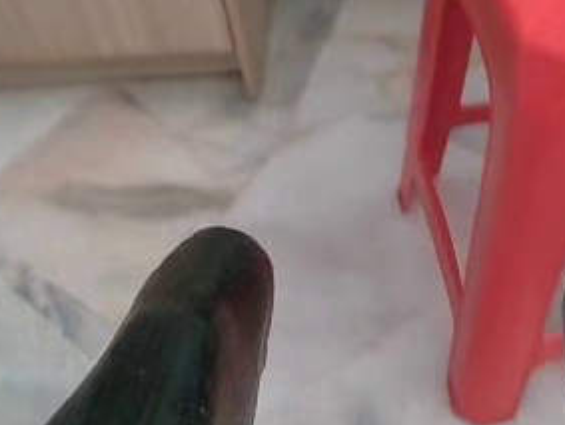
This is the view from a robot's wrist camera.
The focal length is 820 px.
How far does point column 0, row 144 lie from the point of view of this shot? I'd estimate 118.2 cm.
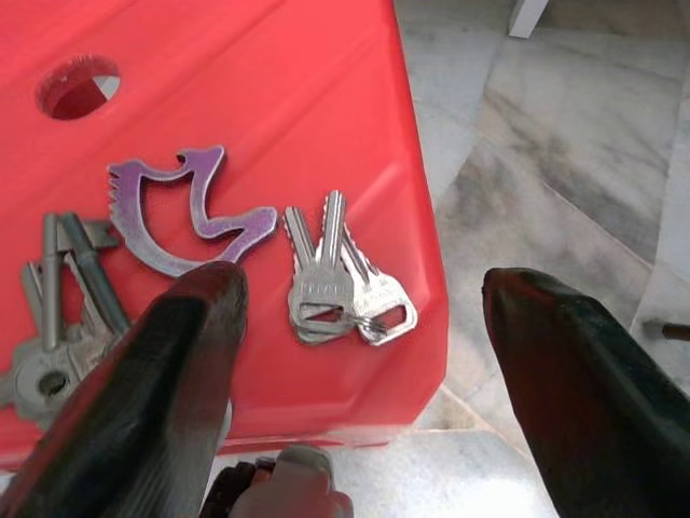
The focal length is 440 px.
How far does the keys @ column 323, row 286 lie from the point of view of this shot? I'd estimate 12.9 cm.
